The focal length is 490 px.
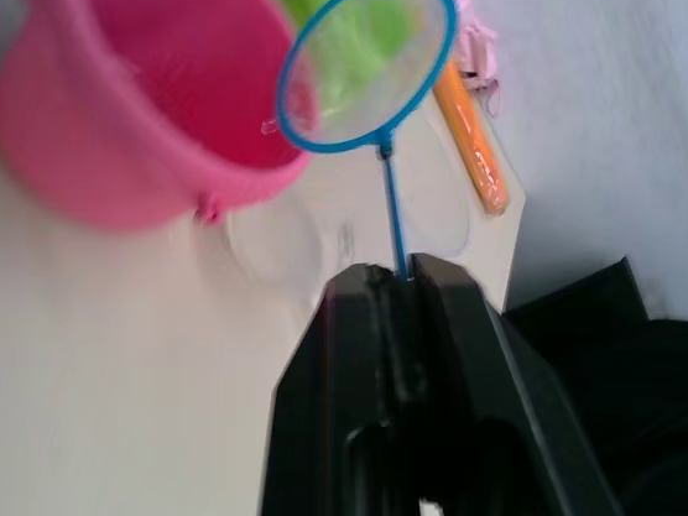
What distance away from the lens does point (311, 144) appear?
0.631 feet

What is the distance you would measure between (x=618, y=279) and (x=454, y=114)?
0.452m

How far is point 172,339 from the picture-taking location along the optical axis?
9.55 inches

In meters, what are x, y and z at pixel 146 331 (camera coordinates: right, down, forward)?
(-0.095, 0.035, 0.234)

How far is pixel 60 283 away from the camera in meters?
0.211

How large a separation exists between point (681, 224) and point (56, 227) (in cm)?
94.0

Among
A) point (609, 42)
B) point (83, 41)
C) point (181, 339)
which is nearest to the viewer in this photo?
point (83, 41)

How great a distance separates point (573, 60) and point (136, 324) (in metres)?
0.767

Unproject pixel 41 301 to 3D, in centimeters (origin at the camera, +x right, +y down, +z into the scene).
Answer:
(-12.7, 1.8, 20.4)

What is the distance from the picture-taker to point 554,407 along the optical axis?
59 millimetres

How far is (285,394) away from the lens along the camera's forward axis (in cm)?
6.4

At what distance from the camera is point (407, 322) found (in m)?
0.073

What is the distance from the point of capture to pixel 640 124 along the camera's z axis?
762 millimetres

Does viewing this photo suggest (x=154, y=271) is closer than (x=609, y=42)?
Yes

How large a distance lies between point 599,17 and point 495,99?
18.5 cm

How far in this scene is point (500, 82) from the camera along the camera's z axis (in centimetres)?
79.6

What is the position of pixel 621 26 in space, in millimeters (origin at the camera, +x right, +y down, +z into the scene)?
(409, -341, 698)

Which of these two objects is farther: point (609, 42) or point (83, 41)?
point (609, 42)

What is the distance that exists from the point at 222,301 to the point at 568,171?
2.478 feet

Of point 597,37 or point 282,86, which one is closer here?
point 282,86

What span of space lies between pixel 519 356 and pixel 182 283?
22.2cm

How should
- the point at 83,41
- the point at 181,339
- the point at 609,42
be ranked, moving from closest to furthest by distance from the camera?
the point at 83,41 < the point at 181,339 < the point at 609,42

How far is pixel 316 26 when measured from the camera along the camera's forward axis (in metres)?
0.190
